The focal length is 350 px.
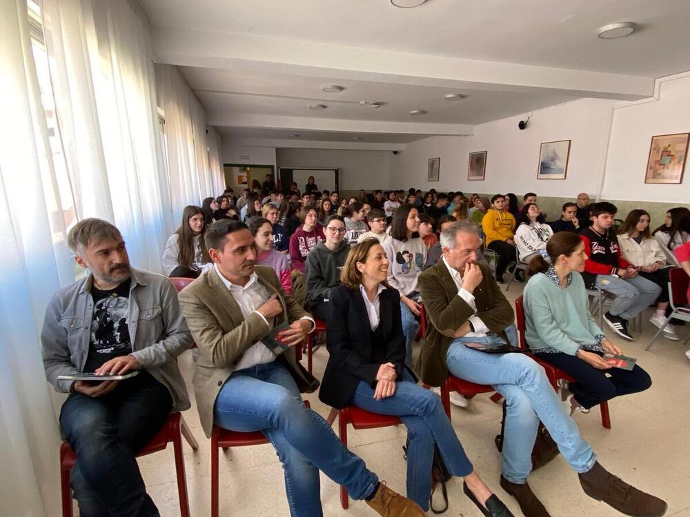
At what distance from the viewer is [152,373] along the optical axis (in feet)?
4.99

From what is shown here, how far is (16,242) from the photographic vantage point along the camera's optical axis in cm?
130

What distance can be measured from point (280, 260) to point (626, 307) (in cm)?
346

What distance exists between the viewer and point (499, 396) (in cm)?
231

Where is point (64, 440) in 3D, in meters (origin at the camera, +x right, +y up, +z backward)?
(-1.09, -0.71, -1.34)

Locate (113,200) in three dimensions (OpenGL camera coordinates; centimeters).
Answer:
(-156, 39, -233)

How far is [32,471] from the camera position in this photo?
1.35m

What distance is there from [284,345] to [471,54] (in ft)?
13.3

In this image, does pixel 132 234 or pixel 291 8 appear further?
pixel 291 8

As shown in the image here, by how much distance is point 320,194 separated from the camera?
32.9 feet

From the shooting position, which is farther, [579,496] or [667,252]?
[667,252]

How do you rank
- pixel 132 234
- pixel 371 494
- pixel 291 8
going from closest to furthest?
pixel 371 494 → pixel 132 234 → pixel 291 8

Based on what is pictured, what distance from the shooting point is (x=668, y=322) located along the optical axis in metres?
3.63

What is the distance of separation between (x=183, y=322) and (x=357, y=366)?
2.77 ft

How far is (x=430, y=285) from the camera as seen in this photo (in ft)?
6.30

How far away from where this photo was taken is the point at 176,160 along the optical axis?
4215 mm

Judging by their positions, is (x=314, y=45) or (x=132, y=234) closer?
(x=132, y=234)

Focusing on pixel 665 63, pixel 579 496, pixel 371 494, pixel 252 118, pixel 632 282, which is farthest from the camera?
pixel 252 118

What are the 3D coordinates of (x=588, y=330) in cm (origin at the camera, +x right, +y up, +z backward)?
(145, -43, -206)

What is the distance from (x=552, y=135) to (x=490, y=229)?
9.79 feet

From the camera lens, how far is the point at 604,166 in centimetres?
588

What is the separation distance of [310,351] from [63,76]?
2.17 m

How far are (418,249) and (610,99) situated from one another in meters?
4.87
